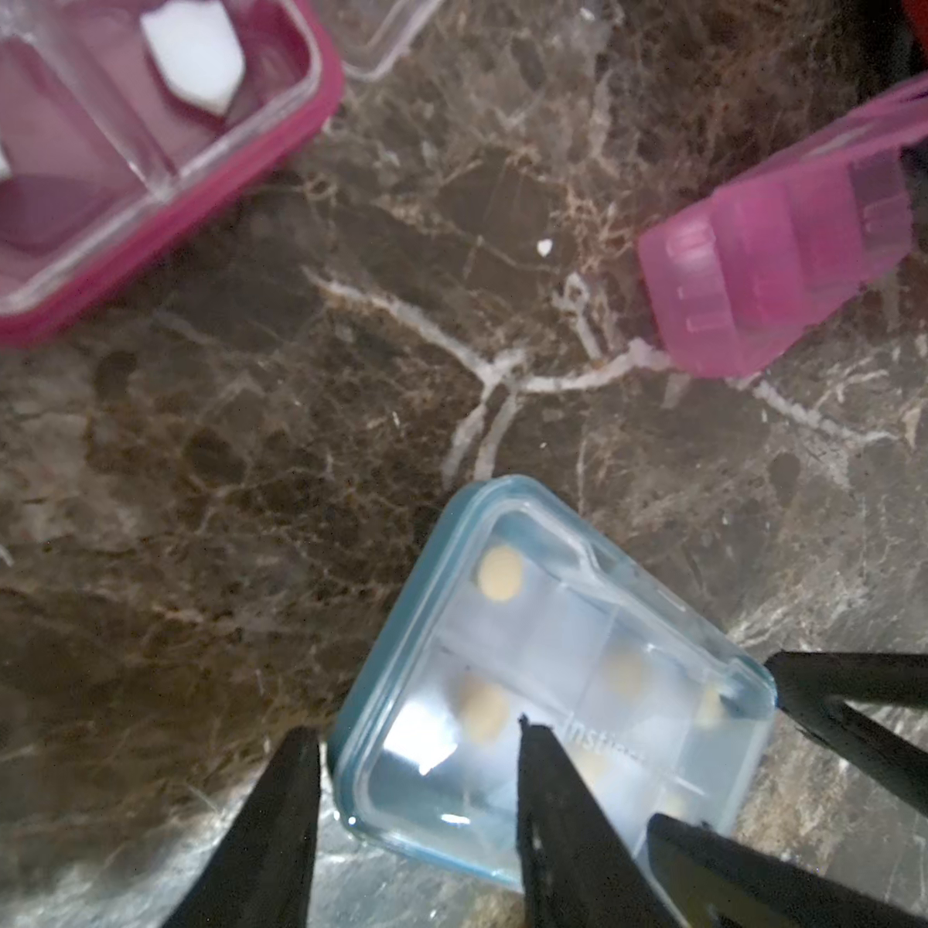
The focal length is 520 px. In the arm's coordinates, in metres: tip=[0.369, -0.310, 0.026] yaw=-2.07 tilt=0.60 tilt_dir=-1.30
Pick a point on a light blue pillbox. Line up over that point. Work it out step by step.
Light blue pillbox: pixel (554, 682)
Where the gripper would land: (395, 734)
Error right in the image ≈ 0.042 m
Error up in the image ≈ 0.000 m
Image right, in the arm's axes = (cos(yaw), sin(yaw)) = (cos(-2.07), sin(-2.07)) = (-0.479, -0.878)
Image up, in the arm's axes = (-sin(yaw), cos(yaw)) = (0.878, -0.479)
Move = error right × image right + error up × image up = 0.042 × (-0.479, -0.878) + 0.000 × (0.878, -0.479) = (-0.020, -0.037) m
Goal = tip + move = (0.369, -0.310) + (-0.020, -0.037) = (0.349, -0.347) m
Length of the move = √((-0.020)² + (-0.037)²) = 0.042 m
Lined up already (within 0.02 m)? 0.042 ≥ 0.02, so no
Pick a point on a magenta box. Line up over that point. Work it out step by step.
Magenta box: pixel (41, 161)
Where the gripper would land: (395, 734)
Error right in the image ≈ -0.053 m
Error up in the image ≈ 0.092 m
Image right, in the arm's axes = (cos(yaw), sin(yaw)) = (cos(-2.07), sin(-2.07)) = (-0.479, -0.878)
Image up, in the arm's axes = (-sin(yaw), cos(yaw)) = (0.878, -0.479)
Move = error right × image right + error up × image up = -0.053 × (-0.479, -0.878) + 0.092 × (0.878, -0.479) = (0.106, 0.002) m
Goal = tip + move = (0.369, -0.310) + (0.106, 0.002) = (0.475, -0.308) m
Length of the move = √(0.106² + 0.002²) = 0.106 m
Lined up already (within 0.02 m)? 0.106 ≥ 0.02, so no
